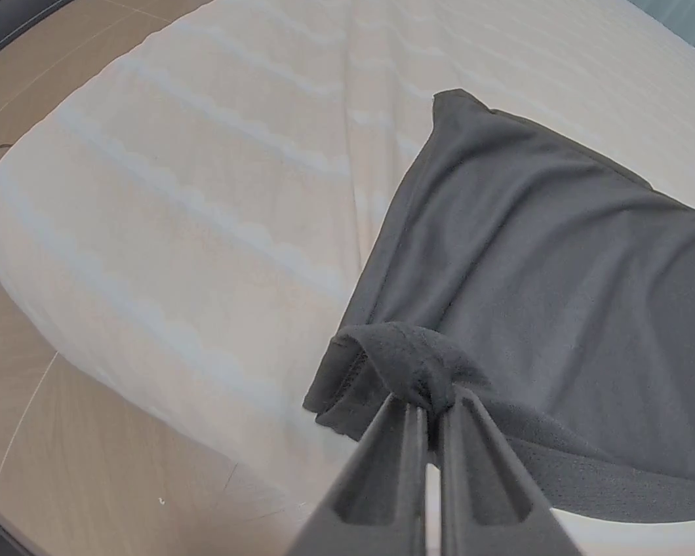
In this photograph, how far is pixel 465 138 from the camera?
0.259 meters

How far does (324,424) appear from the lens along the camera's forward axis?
0.187 metres

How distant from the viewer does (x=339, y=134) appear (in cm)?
26.6

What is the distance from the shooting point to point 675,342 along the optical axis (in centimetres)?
21.4

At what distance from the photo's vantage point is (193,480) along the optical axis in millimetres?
539

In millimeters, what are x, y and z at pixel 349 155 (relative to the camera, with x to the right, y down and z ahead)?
(-1, -95, 258)

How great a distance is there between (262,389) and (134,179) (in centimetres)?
17.3

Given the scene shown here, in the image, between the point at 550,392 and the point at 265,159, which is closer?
the point at 550,392

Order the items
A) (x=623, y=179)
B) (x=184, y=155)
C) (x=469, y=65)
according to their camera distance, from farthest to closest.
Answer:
(x=469, y=65) → (x=623, y=179) → (x=184, y=155)

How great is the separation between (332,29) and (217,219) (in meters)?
0.258

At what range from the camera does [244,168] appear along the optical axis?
24.7cm

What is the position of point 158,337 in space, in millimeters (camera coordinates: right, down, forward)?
(-114, 38, 201)

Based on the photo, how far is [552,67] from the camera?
1.157ft

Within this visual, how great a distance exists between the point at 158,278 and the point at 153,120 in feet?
0.449

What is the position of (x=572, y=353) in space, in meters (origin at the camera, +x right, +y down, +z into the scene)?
(0.153, 0.059, 0.207)

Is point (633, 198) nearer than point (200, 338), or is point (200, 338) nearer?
point (200, 338)

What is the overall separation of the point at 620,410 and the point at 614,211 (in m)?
0.187

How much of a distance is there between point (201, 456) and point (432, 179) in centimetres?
58.1

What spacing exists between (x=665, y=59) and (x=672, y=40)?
1.066ft

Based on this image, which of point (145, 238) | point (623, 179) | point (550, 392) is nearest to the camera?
point (550, 392)

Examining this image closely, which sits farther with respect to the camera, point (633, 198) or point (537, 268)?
point (633, 198)

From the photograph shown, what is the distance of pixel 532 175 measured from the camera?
0.851ft

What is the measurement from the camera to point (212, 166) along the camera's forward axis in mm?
244
